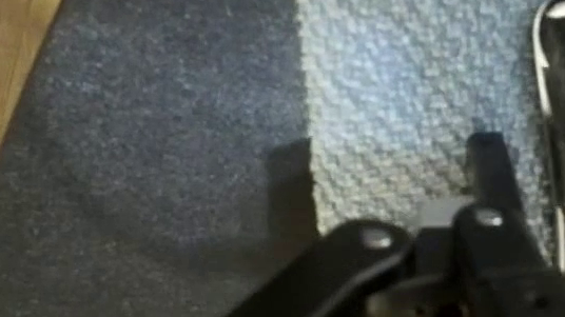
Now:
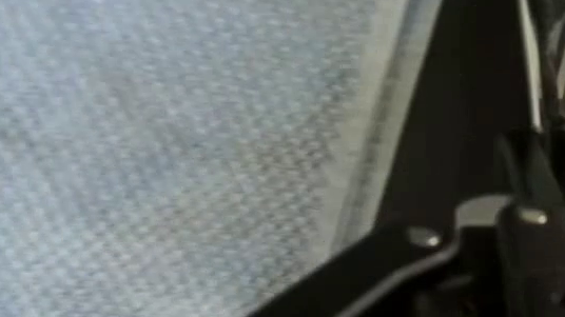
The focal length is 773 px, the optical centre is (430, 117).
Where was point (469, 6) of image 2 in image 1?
out of view
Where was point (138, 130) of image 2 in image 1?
out of view
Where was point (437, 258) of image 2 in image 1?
on the gripper
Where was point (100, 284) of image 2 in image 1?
out of view
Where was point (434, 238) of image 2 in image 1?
on the gripper
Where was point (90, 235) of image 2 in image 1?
out of view
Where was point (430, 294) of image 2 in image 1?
on the gripper
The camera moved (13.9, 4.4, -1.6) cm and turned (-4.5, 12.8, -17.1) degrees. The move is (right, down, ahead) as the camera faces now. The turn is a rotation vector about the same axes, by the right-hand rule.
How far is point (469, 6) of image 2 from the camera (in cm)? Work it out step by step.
Same point in image 1: out of view, so can't triangulate
Depth: about 23.8 cm
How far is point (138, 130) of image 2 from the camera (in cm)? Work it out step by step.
Same point in image 1: out of view, so can't triangulate
Depth: about 22.2 cm
